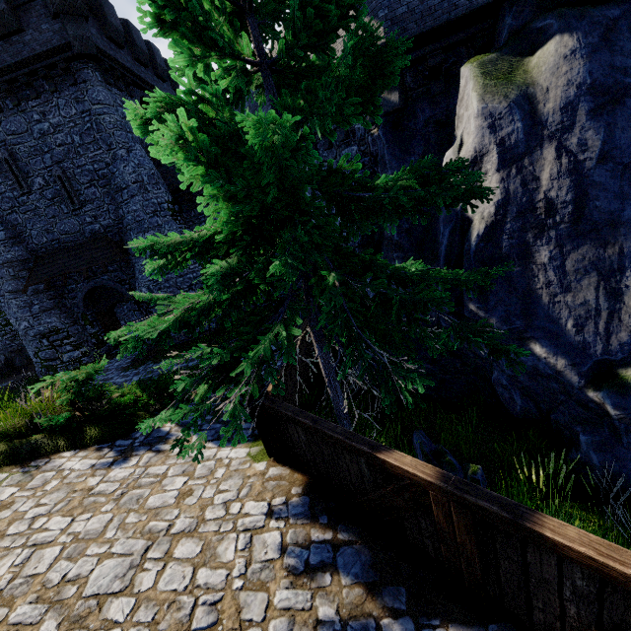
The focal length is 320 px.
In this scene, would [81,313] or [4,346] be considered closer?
[81,313]

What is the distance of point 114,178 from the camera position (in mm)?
16062

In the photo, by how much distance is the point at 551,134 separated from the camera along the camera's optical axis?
5.52m

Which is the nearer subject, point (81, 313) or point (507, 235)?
point (507, 235)

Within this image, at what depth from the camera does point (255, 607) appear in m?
3.21

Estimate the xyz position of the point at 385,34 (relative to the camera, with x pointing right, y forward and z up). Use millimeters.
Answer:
(1648, 7375, 6580)

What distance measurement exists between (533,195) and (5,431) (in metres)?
11.0

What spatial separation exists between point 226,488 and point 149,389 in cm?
404

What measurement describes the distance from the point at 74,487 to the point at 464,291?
7733mm

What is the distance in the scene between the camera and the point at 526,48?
6094 mm

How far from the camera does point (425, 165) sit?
4.64 m

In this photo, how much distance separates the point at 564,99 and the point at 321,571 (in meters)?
8.03

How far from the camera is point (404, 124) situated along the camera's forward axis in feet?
27.0

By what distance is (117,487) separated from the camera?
5.06 meters

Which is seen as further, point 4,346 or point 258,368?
point 4,346

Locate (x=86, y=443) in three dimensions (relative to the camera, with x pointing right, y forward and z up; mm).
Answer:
(-4569, 6289, -2545)

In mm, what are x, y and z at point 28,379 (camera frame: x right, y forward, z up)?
(-17934, 19688, -3968)

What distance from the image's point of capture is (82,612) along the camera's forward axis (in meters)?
3.29

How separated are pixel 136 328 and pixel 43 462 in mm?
3609

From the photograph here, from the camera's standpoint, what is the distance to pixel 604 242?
5234 millimetres

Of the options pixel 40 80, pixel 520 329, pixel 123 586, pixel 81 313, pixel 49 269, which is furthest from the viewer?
pixel 81 313

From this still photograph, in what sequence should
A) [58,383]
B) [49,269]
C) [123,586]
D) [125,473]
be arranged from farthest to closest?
[49,269]
[58,383]
[125,473]
[123,586]

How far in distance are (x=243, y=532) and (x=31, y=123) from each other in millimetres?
21045
